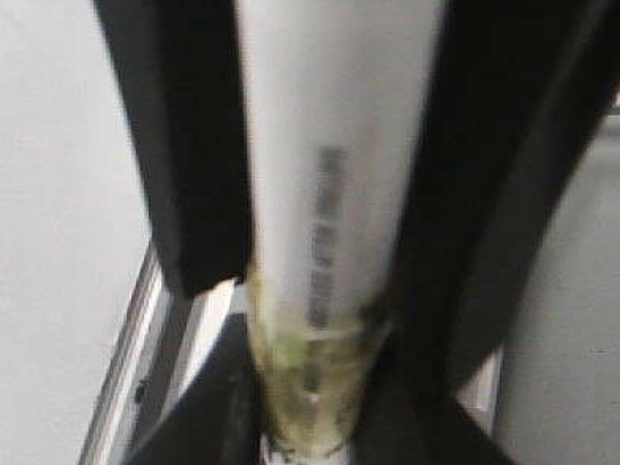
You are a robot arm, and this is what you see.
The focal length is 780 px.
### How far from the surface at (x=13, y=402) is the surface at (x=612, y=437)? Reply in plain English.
Roughly 845 mm in a straight line.

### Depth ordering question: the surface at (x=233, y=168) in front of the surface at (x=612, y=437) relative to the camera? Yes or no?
Yes.

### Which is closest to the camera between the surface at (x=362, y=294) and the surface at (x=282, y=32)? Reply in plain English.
The surface at (x=282, y=32) is closest.

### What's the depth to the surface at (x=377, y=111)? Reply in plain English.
Estimated at 62 mm.

